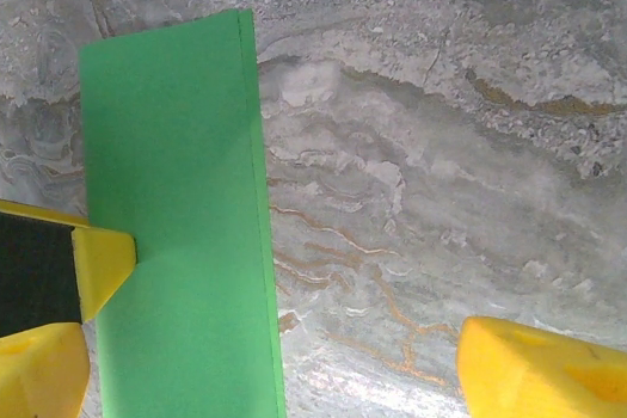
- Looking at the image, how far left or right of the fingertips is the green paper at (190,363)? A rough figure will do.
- Left: 3 centimetres
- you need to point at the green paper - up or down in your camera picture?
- Down
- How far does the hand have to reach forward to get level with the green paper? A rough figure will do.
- 7 centimetres
